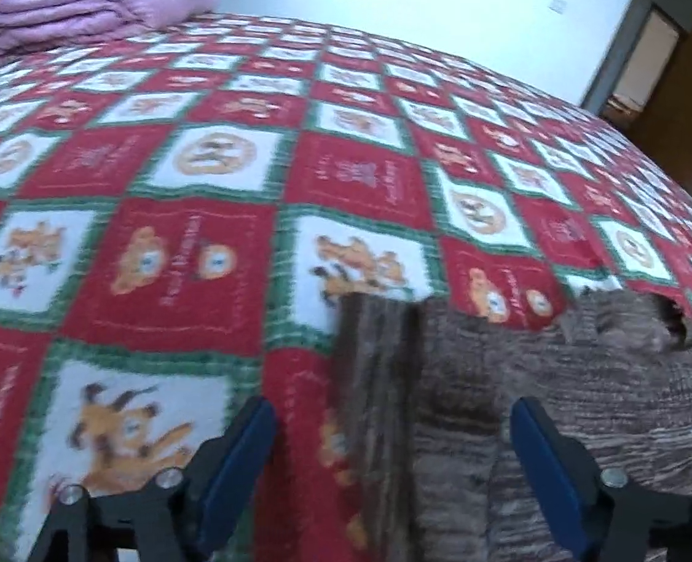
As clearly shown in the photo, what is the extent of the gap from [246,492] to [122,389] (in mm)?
68

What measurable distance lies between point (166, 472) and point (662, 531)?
11.0cm

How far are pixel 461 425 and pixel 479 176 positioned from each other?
0.258 meters

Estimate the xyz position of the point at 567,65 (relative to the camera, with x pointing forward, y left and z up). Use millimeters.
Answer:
(1649, -1241, 1301)

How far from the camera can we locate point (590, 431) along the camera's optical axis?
0.133 meters

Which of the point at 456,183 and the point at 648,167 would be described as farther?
the point at 648,167

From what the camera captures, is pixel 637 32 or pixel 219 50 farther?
pixel 637 32

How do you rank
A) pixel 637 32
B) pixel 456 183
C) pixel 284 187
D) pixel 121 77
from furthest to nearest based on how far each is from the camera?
pixel 637 32 > pixel 121 77 > pixel 456 183 > pixel 284 187

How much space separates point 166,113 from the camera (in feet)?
0.880

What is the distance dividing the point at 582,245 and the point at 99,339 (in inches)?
13.46

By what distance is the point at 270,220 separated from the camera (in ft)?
0.642

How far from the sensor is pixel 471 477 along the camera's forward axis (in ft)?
0.348

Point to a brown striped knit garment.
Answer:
(616, 438)

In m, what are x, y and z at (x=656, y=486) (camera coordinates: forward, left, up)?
(0.109, -0.142, -0.096)

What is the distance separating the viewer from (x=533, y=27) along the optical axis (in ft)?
4.991

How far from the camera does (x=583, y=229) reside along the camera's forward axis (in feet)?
0.989

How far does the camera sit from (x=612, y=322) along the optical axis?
199mm

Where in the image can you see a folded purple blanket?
(93,8)

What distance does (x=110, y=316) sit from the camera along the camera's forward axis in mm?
139
